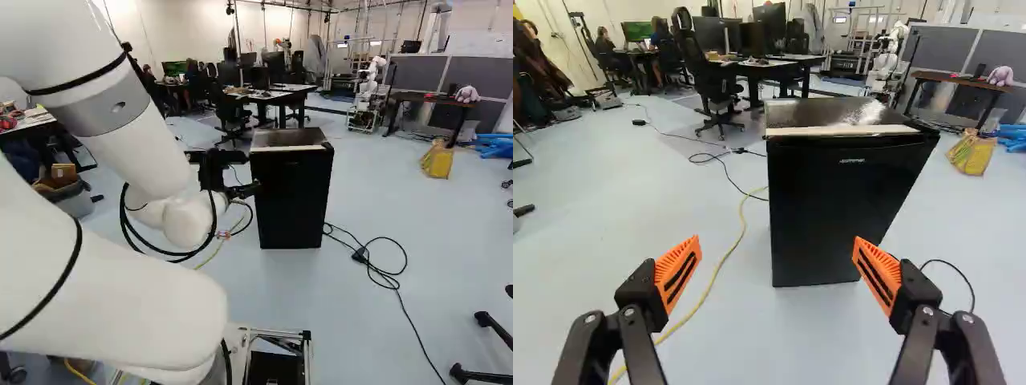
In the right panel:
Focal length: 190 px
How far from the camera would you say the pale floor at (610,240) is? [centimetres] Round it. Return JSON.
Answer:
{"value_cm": 120}
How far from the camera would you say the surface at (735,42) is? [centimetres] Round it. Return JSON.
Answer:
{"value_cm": 224}
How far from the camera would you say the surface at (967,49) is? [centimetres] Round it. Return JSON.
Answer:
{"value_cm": 235}
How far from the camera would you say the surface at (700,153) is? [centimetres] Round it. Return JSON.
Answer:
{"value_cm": 210}
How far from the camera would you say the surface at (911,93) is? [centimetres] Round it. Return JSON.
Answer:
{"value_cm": 271}
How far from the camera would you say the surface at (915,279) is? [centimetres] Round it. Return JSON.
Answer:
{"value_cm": 12}
